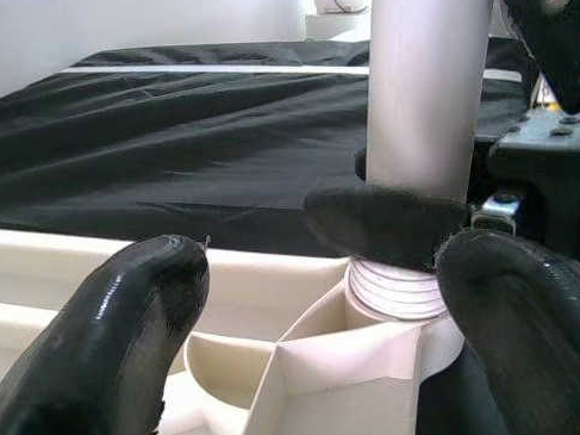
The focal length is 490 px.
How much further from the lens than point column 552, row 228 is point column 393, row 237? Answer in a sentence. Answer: Point column 393, row 237 sits 2 centimeters further back.
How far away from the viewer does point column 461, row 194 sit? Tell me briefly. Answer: 15 centimeters, roughly.
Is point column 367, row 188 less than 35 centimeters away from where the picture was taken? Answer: yes
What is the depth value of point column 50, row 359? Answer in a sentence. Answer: It's 6 centimeters away.
